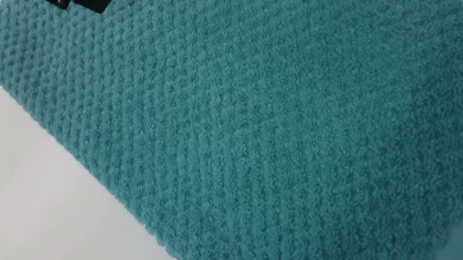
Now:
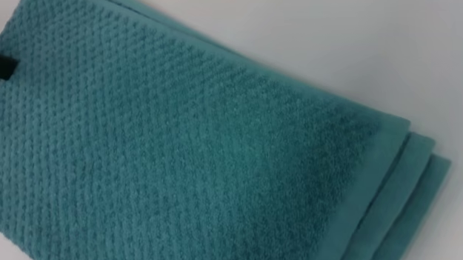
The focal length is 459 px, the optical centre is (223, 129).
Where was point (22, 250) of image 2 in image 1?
[76, 157]
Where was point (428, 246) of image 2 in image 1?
out of view
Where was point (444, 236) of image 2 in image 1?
out of view
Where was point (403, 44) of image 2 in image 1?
out of view
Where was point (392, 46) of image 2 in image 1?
out of view
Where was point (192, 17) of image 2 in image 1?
out of view
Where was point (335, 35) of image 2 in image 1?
out of view
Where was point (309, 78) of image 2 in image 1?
out of view
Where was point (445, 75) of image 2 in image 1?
out of view
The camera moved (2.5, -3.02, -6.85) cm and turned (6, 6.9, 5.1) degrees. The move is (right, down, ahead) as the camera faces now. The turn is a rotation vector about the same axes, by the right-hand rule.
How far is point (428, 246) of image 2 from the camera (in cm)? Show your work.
Same point in image 1: out of view, so can't triangulate
Estimated depth ≈ 25.8 cm
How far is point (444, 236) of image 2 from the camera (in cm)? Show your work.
Same point in image 1: out of view, so can't triangulate
Estimated depth ≈ 25.7 cm
